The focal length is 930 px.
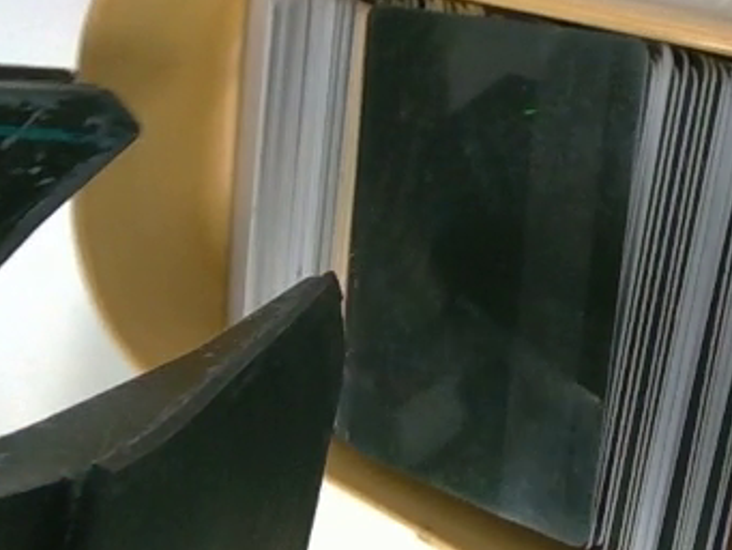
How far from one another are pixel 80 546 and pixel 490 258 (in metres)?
0.09

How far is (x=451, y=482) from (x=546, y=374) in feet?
0.10

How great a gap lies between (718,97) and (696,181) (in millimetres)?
13

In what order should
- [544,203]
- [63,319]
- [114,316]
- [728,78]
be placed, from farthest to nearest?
[63,319], [114,316], [544,203], [728,78]

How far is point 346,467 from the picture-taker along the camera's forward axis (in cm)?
18.8

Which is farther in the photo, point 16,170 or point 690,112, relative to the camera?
point 16,170

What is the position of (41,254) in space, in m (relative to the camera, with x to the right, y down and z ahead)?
(-0.102, -0.008, 0.328)

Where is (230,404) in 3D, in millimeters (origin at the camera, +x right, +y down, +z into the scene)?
(-13, 13, 103)

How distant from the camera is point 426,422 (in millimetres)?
171

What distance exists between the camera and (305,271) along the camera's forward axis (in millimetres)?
189

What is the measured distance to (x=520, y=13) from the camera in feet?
0.47

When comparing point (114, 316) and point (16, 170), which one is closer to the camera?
point (16, 170)

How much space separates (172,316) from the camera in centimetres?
23.7

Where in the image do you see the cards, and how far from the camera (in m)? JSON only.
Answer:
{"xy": [509, 250], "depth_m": 0.151}

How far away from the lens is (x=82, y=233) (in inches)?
8.97

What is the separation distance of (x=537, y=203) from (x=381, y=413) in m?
0.05

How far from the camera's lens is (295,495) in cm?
12.7

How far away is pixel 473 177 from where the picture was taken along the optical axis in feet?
0.50
